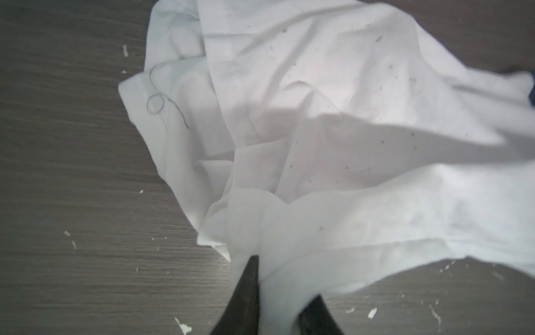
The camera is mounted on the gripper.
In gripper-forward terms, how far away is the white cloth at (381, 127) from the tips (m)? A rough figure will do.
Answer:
0.11 metres
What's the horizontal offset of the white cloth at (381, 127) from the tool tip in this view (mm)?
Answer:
Right by 107 millimetres
